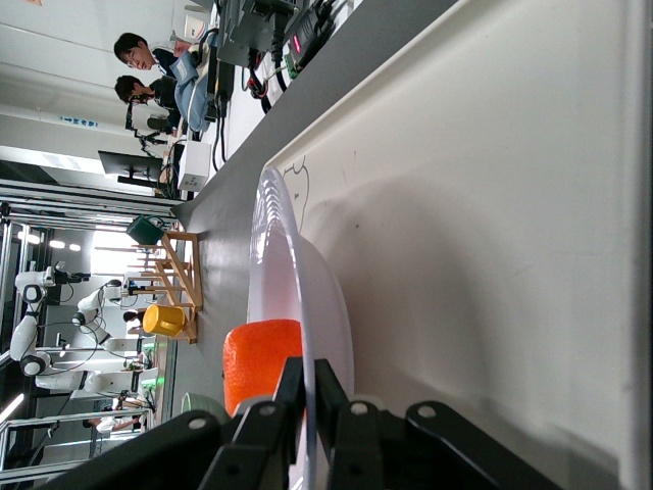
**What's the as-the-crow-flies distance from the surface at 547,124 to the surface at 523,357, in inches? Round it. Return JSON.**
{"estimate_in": 3}

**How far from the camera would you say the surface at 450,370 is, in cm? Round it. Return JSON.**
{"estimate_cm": 16}

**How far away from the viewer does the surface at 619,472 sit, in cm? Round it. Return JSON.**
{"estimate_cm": 10}

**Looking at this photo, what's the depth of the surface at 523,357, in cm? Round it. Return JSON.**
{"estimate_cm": 13}

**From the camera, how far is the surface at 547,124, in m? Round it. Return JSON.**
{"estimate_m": 0.13}

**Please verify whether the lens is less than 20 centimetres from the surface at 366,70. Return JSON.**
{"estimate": false}

